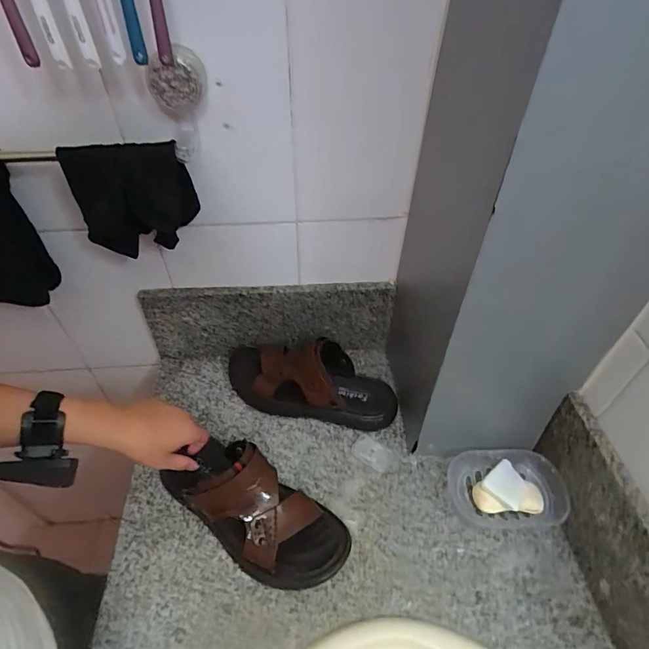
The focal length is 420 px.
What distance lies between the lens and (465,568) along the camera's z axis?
532mm

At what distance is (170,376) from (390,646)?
1.644 ft

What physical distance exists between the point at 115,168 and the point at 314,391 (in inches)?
15.48

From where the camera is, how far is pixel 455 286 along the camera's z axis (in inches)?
28.25

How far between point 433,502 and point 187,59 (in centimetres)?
61.7

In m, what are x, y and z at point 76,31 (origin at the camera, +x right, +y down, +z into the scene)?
(-0.216, -0.254, 0.363)

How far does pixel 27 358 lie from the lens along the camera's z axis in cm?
72.6

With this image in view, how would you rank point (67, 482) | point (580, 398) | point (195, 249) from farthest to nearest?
point (195, 249) → point (580, 398) → point (67, 482)

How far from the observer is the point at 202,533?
0.547 metres

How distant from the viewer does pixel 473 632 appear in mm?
485

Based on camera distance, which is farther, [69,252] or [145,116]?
[69,252]

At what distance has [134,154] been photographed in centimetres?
46.0

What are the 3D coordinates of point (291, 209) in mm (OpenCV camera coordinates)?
(-47, -162, 589)

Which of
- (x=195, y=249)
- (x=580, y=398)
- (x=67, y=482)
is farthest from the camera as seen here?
(x=195, y=249)

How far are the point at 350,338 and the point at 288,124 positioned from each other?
37.6 centimetres

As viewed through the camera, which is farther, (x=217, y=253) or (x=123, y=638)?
(x=217, y=253)

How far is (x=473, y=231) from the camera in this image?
581 mm

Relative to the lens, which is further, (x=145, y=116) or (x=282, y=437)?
(x=282, y=437)

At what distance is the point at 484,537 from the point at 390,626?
16.8cm

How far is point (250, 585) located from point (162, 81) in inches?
22.76

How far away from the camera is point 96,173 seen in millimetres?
460

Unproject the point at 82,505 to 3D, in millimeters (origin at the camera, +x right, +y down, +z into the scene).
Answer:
(-728, 546, 1258)

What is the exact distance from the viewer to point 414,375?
917mm
